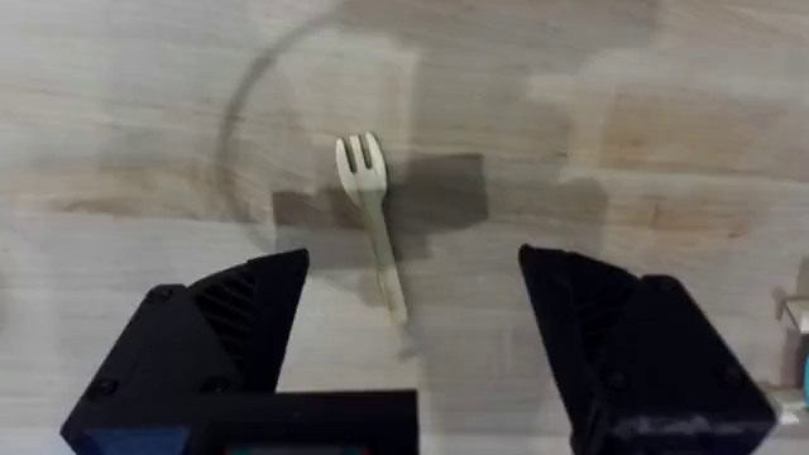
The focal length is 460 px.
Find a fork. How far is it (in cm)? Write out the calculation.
Location: (374, 218)
Edges: (353, 136), (400, 323)
Size in pixels = √((400 − 353)² + (323 − 136)²) = 193 px
Actual size ≈ 11.4 cm
Distance = focal length × actual size / size in pixels = 460 × 11.4 / 193 = 27.2 cm
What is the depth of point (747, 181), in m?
0.28
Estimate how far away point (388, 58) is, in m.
0.24
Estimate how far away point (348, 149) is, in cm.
25.2
